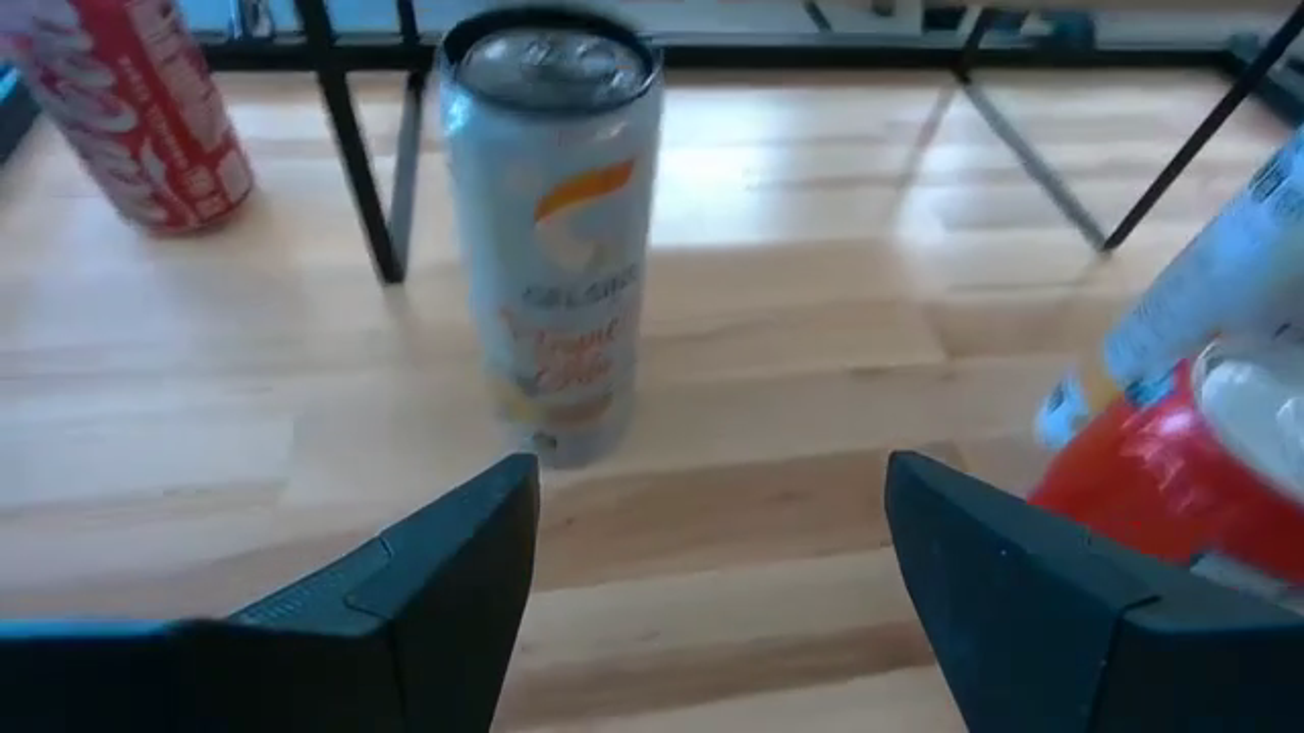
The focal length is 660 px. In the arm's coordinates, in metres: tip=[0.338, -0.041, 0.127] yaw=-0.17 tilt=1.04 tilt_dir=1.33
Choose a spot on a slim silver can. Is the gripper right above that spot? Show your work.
Slim silver can: pixel (551, 224)
Going straight down, the gripper lands at: (638, 696)
Offset right in the picture ≈ -0.035 m
Offset up in the picture ≈ 0.082 m
Picture right, in the arm's axes = (cos(yaw), sin(yaw)) = (cos(-0.17), sin(-0.17)) = (0.986, -0.169)
Picture up, in the arm's axes = (-sin(yaw), cos(yaw)) = (0.169, 0.986)
Move = offset right × picture right + offset up × picture up = -0.035 × (0.986, -0.169) + 0.082 × (0.169, 0.986) = (-0.021, 0.087) m
Target = tip + move = (0.338, -0.041) + (-0.021, 0.087) = (0.317, 0.046) m
Distance to move = √((-0.021)² + 0.087²) = 0.089 m
Lined up (within 0.02 m)? 0.089 ≥ 0.02, so no
